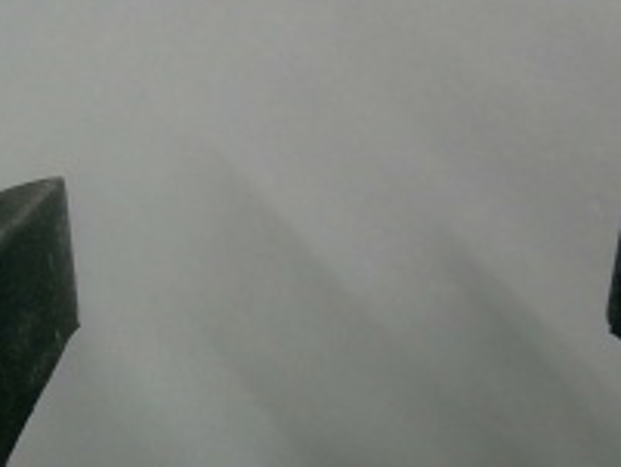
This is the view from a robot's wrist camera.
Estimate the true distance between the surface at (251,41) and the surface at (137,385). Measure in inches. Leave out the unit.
3.0
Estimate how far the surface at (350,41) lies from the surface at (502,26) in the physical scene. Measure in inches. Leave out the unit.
1.3
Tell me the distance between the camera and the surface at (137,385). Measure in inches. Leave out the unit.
4.9
